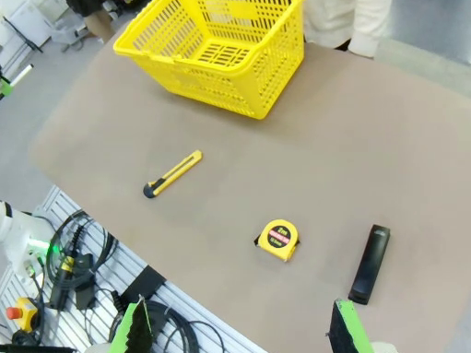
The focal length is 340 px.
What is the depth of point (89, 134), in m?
0.83
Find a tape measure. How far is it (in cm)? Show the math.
Position in the image: (279, 238)
Edge pixels: (264, 228), (295, 246)
Span in the image = √((295 − 264)² + (246 − 228)²) = 36 px
Real span ≈ 6.0 cm
Distance from the camera = focal length × real span ÷ span in the image = 340 × 6.0 ÷ 36 = 56.7 cm
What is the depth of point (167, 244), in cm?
62.5
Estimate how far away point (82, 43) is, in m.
2.85
